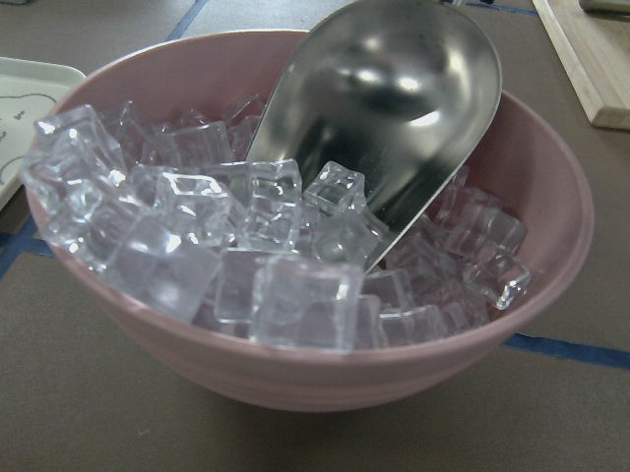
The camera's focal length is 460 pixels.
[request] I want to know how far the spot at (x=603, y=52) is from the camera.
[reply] Its depth is about 40.4 centimetres.
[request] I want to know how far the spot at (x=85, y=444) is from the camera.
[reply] Its depth is about 19.2 centimetres.
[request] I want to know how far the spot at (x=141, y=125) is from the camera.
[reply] Its depth is about 20.9 centimetres.
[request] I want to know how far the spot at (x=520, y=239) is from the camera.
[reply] Its depth is about 19.4 centimetres.
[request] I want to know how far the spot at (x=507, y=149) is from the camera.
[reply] Its depth is about 21.0 centimetres.
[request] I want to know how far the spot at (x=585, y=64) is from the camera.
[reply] Its depth is about 38.8 centimetres.
